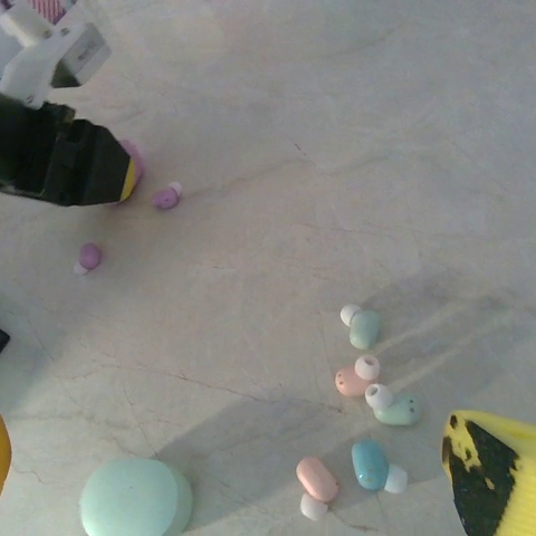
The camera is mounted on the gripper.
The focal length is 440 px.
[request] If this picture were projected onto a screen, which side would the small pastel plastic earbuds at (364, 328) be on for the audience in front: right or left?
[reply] right
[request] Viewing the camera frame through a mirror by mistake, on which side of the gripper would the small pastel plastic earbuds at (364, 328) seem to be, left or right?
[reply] left
